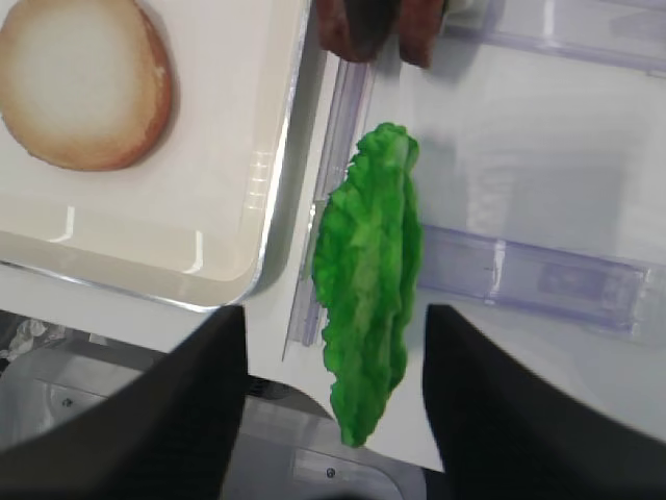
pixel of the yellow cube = not in the image
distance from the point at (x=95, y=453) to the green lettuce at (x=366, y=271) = 5.3 inches
